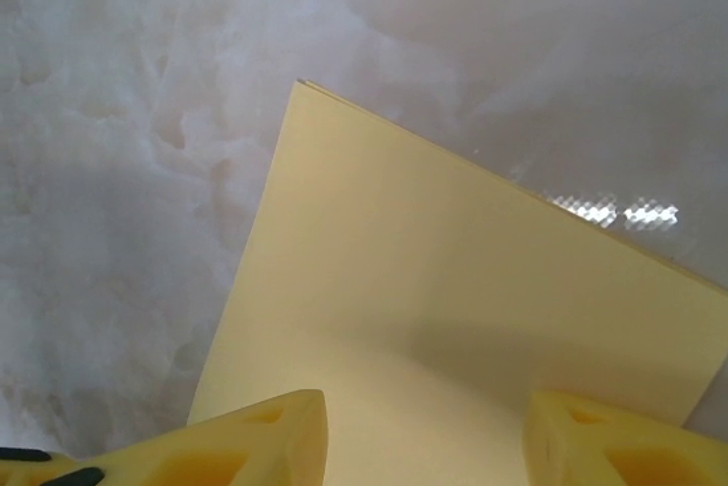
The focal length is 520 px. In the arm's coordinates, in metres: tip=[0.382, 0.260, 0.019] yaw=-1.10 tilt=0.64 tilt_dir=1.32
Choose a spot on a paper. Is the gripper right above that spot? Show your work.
Paper: pixel (411, 286)
Where the gripper would land: (452, 396)
Offset right in the picture: about -0.009 m
Offset up in the picture: about 0.022 m
Picture right, in the arm's axes = (cos(yaw), sin(yaw)) = (cos(-1.10), sin(-1.10)) = (0.454, -0.891)
Picture up, in the arm's axes = (-sin(yaw), cos(yaw)) = (0.891, 0.454)
Move = offset right * picture right + offset up * picture up = -0.009 * (0.454, -0.891) + 0.022 * (0.891, 0.454) = (0.016, 0.018) m
Target = tip + move = (0.382, 0.260) + (0.016, 0.018) = (0.398, 0.278) m
Length of the move = sqrt(0.016^2 + 0.018^2) = 0.024 m
Lined up (within 0.02 m)? 0.024 >= 0.02, so no
